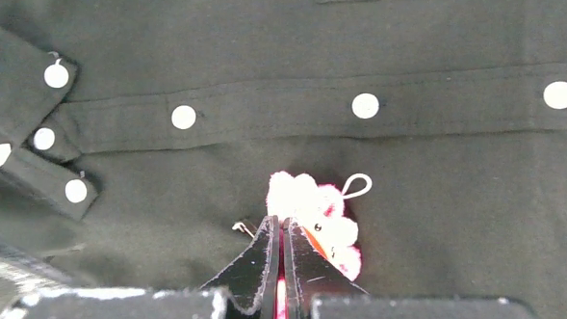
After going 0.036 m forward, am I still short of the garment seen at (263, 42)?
yep
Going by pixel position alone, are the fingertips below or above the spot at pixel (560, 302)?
above
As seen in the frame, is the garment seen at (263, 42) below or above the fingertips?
above
